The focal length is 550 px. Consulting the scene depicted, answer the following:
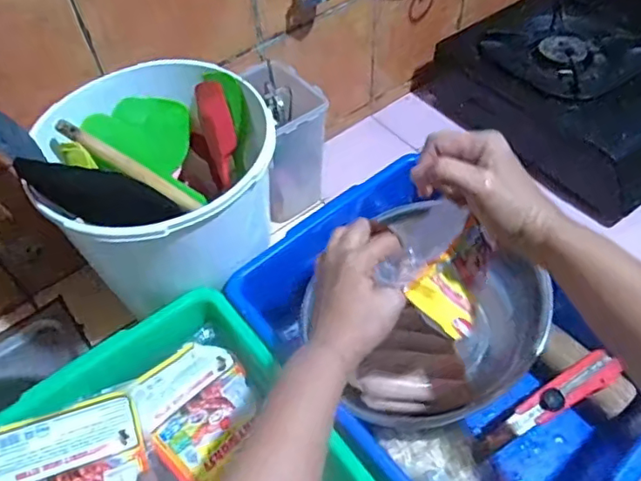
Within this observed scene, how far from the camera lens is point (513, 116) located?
89.7 centimetres

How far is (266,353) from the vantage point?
53.6cm

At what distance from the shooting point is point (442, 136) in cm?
43.6

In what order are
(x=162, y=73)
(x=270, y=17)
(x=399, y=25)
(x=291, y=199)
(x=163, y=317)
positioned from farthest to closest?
(x=399, y=25) → (x=291, y=199) → (x=270, y=17) → (x=162, y=73) → (x=163, y=317)

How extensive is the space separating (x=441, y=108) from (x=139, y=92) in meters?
0.544

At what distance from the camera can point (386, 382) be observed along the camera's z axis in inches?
21.93

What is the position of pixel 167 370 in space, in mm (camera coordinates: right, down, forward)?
(-152, 130, 548)

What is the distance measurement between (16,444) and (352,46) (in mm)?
665

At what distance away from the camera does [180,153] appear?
0.674 metres

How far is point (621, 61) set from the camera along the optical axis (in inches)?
34.77

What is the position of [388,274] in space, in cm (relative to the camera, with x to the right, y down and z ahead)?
(5.6, 2.8, 45.4)

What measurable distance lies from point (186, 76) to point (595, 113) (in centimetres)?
58.5

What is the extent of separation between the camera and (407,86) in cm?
97.6

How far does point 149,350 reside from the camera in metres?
0.556

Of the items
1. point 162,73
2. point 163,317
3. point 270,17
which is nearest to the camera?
point 163,317

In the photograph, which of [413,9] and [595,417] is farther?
[413,9]

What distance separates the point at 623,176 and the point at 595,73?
0.173m

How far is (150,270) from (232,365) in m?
0.149

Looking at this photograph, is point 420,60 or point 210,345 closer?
point 210,345

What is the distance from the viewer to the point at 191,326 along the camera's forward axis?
57.8 centimetres

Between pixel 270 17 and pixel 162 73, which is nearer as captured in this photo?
pixel 162 73

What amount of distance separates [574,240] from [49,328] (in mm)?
623

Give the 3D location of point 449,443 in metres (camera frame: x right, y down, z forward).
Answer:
(0.124, 0.194, 0.533)
